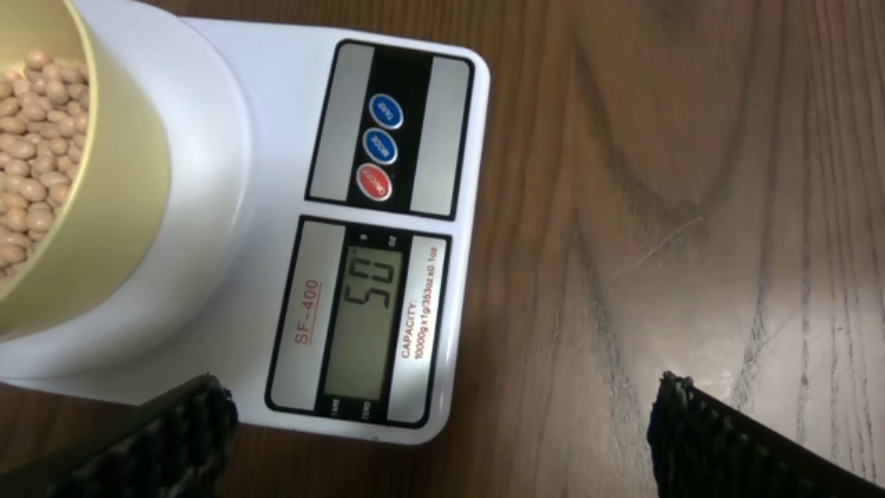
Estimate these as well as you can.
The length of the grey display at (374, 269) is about 2 in.
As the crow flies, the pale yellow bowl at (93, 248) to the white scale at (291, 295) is 2 in.
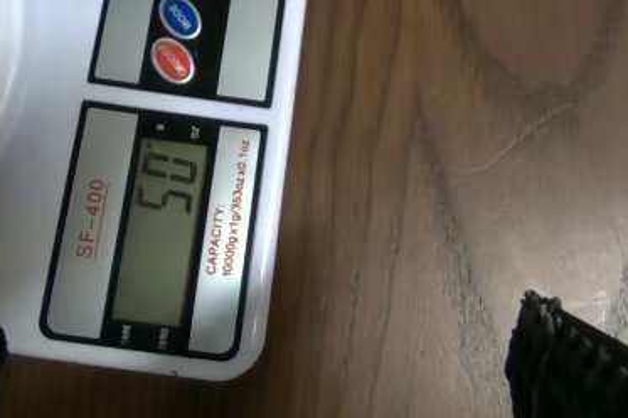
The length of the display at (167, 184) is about 2 in.
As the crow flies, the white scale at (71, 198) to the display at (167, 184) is 1 in.
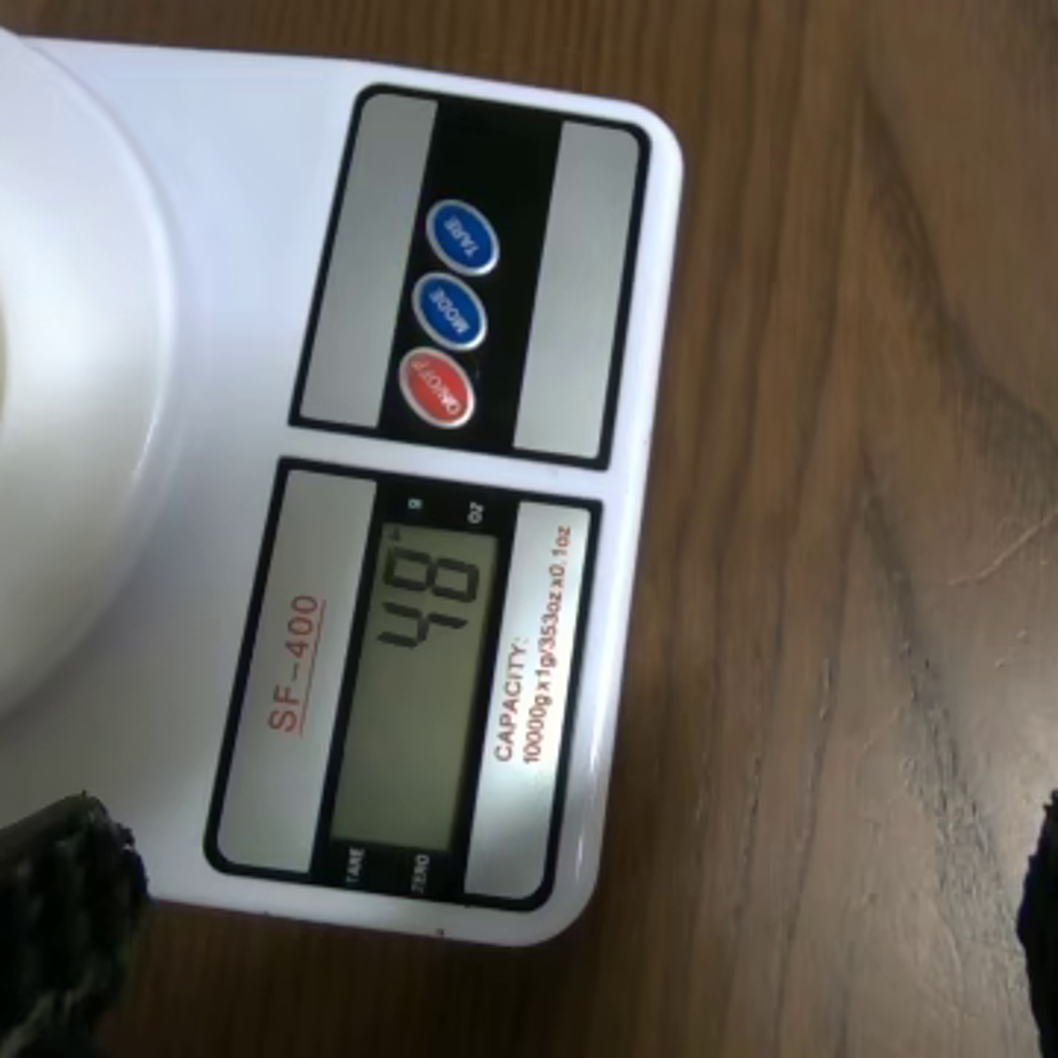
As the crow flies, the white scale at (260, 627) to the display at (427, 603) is 1 in.
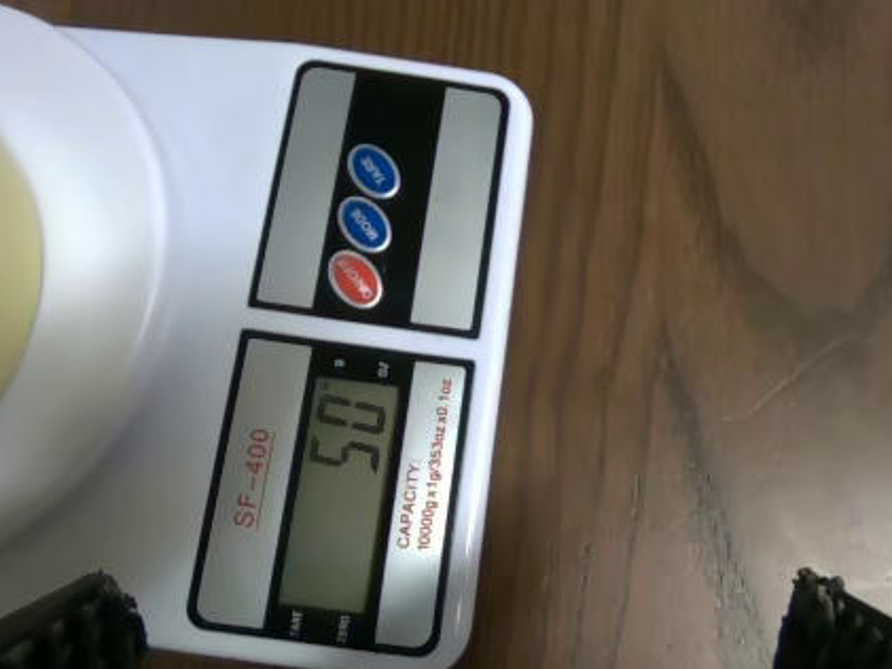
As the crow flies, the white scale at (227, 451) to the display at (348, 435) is 1 in.
